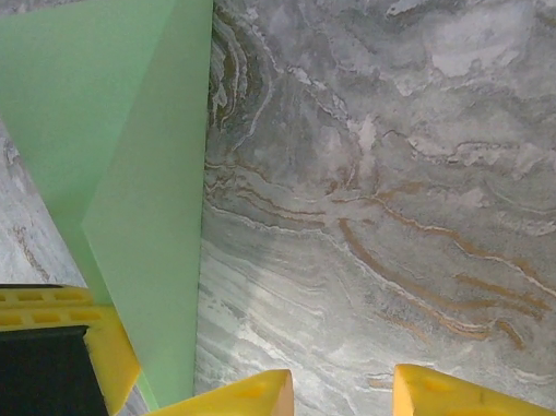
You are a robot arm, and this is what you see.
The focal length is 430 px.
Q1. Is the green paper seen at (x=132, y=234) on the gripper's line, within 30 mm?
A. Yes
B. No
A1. B

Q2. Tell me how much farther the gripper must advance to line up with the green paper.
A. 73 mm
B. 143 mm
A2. A

